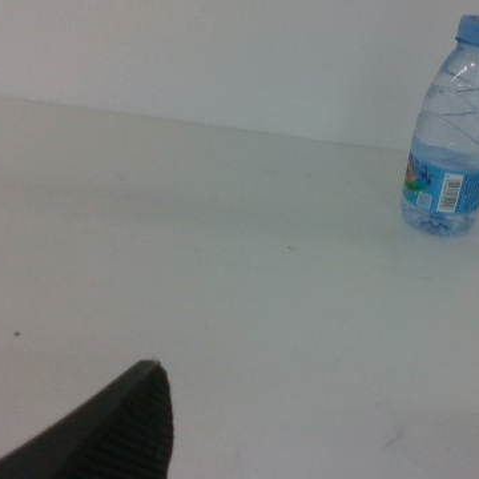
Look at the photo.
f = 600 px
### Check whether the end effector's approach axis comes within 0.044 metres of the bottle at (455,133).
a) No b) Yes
a

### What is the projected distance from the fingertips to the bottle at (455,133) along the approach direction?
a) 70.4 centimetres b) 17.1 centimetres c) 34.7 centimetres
c

